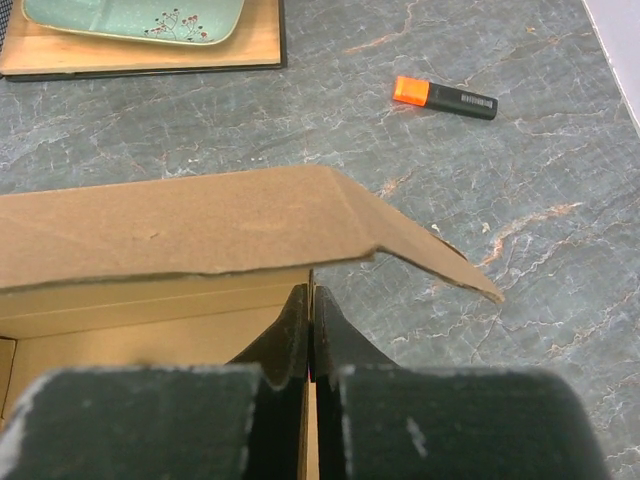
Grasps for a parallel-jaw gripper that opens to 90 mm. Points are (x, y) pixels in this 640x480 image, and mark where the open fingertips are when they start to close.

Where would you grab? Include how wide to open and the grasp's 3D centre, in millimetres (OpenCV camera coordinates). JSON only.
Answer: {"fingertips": [[423, 123], [437, 78]], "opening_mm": 61, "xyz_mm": [116, -145, 402]}

